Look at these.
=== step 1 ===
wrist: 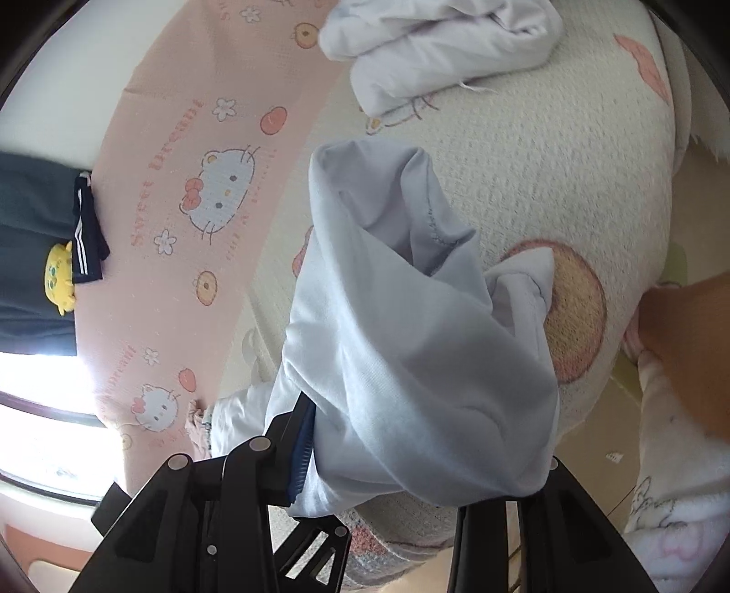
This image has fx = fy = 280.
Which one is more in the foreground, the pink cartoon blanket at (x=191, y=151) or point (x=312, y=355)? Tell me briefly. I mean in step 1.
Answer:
Closer: point (x=312, y=355)
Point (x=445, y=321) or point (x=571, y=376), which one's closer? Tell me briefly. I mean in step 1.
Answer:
Point (x=445, y=321) is closer to the camera.
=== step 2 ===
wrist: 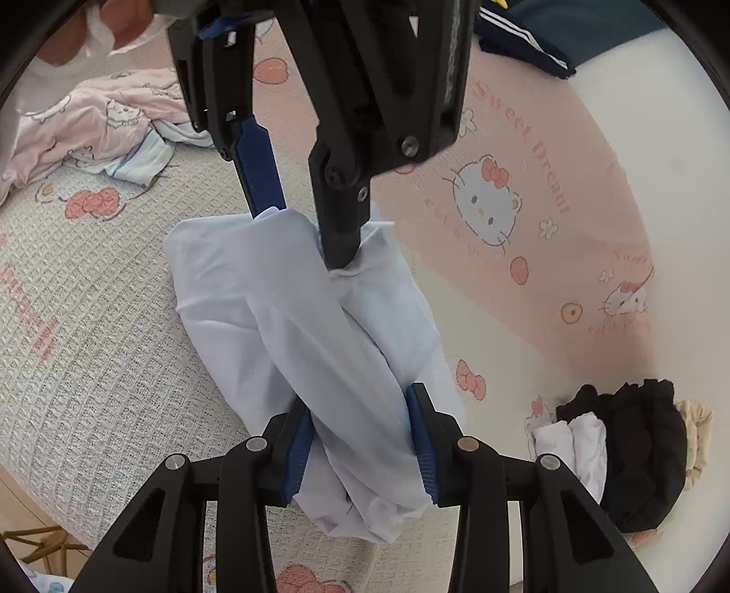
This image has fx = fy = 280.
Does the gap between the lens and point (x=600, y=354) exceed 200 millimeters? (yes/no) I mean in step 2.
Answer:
yes
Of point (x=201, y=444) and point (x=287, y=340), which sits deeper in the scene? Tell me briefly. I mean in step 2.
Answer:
Looks like point (x=201, y=444).
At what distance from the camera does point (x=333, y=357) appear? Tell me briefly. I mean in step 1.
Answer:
Estimated at 89 millimeters.
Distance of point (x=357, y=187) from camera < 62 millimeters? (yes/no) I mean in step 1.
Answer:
no
